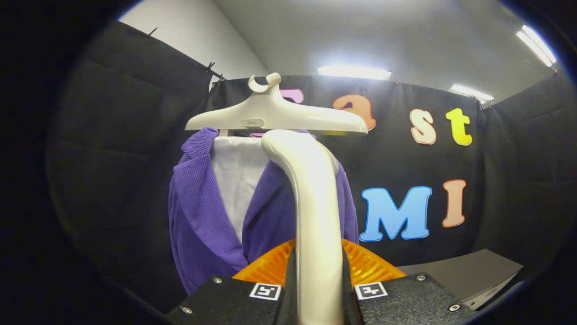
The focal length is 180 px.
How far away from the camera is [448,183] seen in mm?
634

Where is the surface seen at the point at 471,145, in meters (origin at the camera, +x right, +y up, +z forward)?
(1.005, 0.113, 0.617)

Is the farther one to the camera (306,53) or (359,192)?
(306,53)

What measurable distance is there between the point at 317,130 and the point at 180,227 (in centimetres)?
31.3

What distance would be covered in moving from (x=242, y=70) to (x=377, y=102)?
2.138 metres

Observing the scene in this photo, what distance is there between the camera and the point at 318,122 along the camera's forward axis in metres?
0.279

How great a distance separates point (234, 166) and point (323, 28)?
2570 millimetres

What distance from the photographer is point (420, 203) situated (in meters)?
0.653

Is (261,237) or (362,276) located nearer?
(362,276)

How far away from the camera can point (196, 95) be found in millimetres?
950

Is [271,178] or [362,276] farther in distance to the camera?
[271,178]

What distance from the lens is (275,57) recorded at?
260.4 cm

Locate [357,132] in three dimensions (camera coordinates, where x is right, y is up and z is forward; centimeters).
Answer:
(11.0, 5.7, 27.4)

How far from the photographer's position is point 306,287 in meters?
0.079

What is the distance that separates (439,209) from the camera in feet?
2.044

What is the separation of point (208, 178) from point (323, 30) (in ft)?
8.588

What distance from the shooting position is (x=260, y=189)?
240 mm
